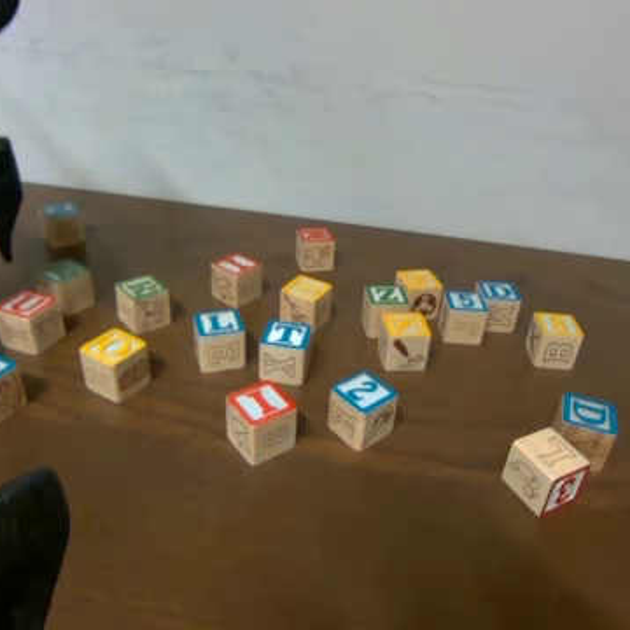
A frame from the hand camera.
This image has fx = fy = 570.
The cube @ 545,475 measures 2 in across.
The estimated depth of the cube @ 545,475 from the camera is 12 in.
